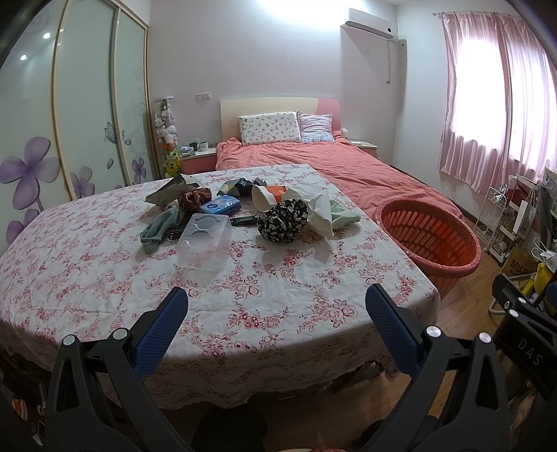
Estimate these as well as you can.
The camera is separated from the spot at (303,211) by 0.33 m.
The spot at (277,80) lies at roughly 2.16 m from the camera.
Straight-line distance, the spot at (257,52) to the spot at (334,157): 1.63 m.
